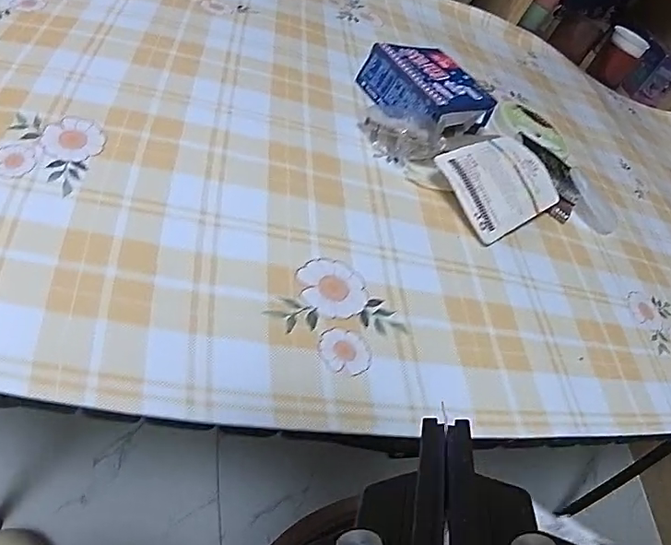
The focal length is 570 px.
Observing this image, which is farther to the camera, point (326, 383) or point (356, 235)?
point (356, 235)

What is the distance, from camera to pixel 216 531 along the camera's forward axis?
65.5cm

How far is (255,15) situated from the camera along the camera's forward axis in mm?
472

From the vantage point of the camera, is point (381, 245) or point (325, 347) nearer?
point (325, 347)

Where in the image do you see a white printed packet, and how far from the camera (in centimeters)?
(501, 187), 39.3 centimeters

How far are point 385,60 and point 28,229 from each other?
29.8cm

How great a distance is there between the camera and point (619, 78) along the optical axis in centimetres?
80.9

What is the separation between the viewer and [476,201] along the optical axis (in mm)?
375

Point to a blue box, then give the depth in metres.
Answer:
(423, 86), 0.413 metres

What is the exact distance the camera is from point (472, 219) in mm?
368

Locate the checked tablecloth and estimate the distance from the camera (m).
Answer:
(123, 229), 0.273 m

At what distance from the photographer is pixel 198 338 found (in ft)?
0.821

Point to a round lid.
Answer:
(534,127)

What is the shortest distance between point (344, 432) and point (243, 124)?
0.703 feet

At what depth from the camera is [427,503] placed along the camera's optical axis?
8.9cm

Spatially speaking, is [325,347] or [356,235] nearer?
[325,347]

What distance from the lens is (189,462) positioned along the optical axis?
0.703 meters

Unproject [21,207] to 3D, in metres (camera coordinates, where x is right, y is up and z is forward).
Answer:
(-0.161, 0.033, 0.255)

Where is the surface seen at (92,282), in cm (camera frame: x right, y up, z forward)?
(-11.4, -0.4, 24.7)

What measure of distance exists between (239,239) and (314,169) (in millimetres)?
87

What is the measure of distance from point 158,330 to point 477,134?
330 millimetres
